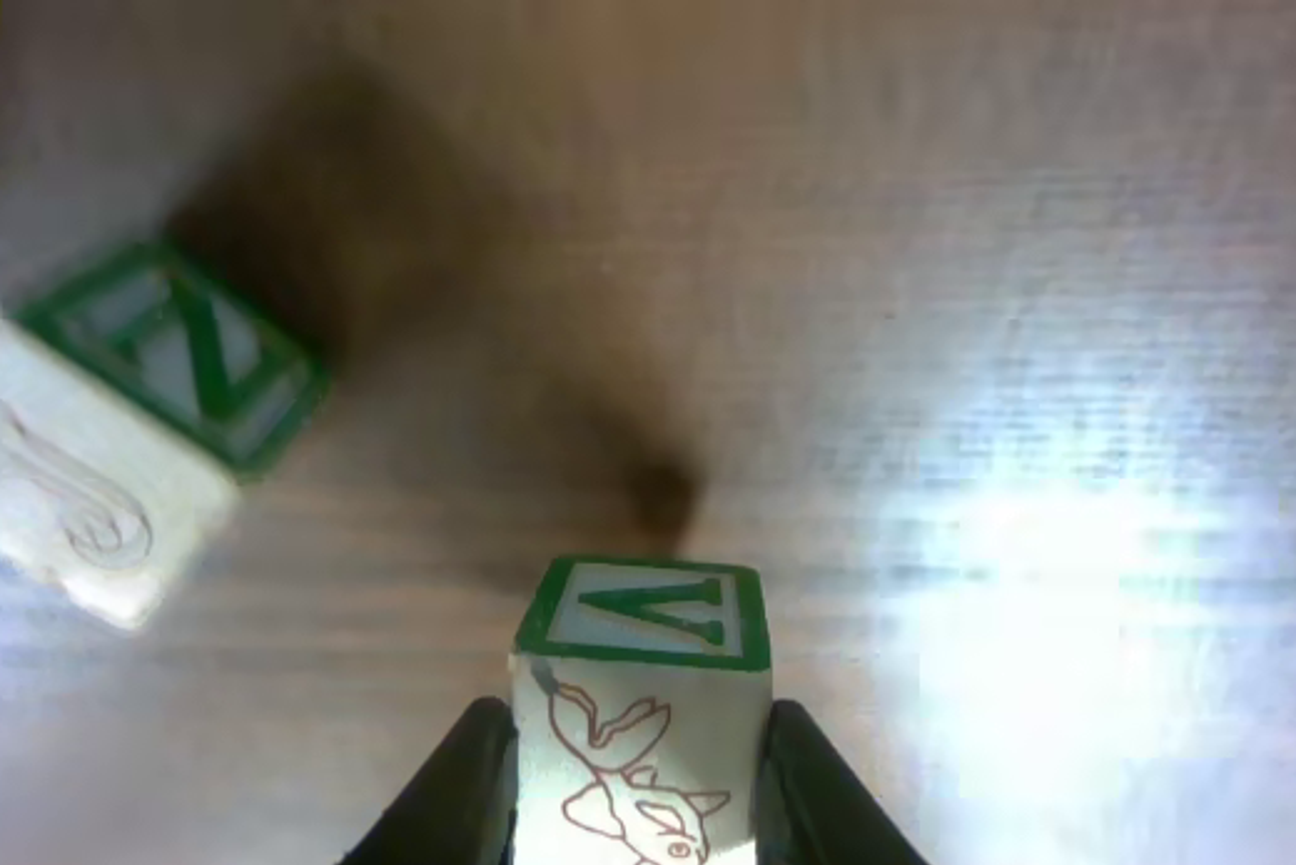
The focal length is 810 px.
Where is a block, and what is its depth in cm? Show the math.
Pixel: (644, 676)
Opposite edges: (515, 716), (761, 732)
Size in pixels = √((761 - 515)² + (732 - 716)²) = 247 px
Real size ≈ 2.6 cm
Distance = focal length · real size / size in pixels = 810 · 2.6 / 247 = 8.5 cm
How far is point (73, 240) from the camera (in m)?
0.106
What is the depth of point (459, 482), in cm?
12.4
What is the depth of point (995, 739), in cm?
14.9
